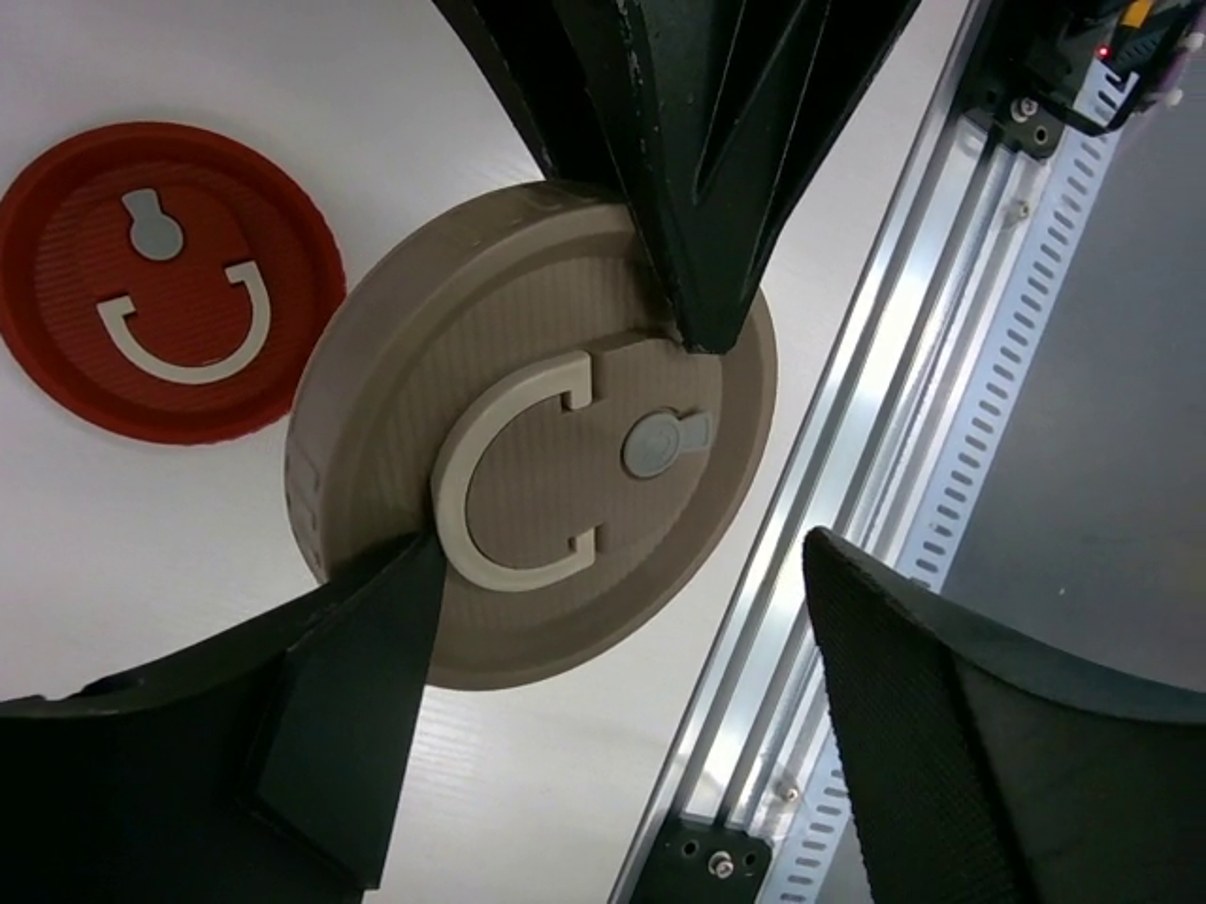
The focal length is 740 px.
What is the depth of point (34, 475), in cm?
27.1
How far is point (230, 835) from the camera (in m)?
0.072
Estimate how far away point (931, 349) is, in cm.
40.9
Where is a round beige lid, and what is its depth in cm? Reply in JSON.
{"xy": [500, 396], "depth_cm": 13.2}
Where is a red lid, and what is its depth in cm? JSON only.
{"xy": [174, 268], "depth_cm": 26.4}
